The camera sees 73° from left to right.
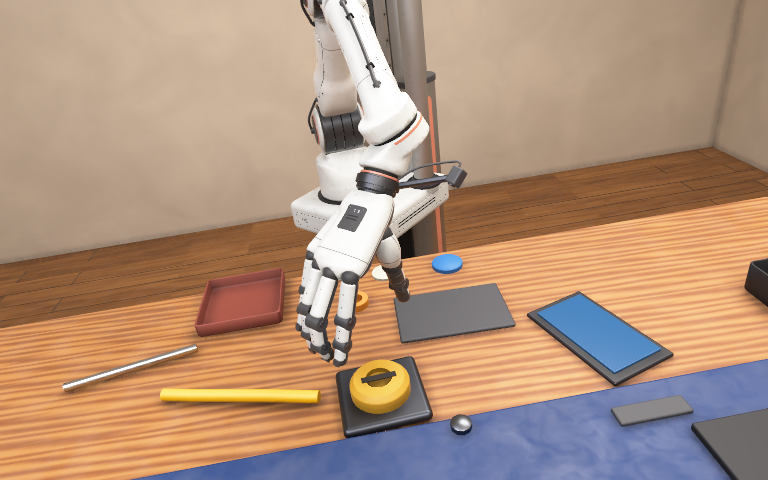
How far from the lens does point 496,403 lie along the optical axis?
0.758 m

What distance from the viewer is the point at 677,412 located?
684mm

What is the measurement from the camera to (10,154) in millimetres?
2700

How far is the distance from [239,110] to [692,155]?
263.7 centimetres

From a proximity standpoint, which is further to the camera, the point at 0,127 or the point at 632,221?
the point at 0,127

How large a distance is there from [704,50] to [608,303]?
2.692 metres

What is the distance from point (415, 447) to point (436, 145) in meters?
0.935

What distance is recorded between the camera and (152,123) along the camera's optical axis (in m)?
2.717

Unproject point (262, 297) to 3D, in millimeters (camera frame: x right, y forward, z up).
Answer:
(-247, 1063, -117)

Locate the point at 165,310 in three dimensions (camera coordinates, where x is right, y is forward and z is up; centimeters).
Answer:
(-44.7, 107.1, -14.4)

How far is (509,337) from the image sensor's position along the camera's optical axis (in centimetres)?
87.7

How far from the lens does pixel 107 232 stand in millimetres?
2970

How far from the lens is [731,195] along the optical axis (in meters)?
2.657

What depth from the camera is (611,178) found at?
2.992 meters

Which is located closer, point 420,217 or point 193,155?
point 420,217

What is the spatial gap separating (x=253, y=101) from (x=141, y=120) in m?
0.582

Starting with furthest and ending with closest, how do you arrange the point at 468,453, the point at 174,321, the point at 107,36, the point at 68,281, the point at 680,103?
the point at 680,103
the point at 68,281
the point at 107,36
the point at 174,321
the point at 468,453

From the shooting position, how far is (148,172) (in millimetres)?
2837

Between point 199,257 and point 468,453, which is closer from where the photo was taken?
point 468,453

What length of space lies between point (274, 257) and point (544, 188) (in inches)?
61.22

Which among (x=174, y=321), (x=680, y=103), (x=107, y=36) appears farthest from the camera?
(x=680, y=103)

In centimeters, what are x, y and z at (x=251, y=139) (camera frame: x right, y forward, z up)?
(-71.5, 282.3, 54.2)

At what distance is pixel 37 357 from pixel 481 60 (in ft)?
8.019
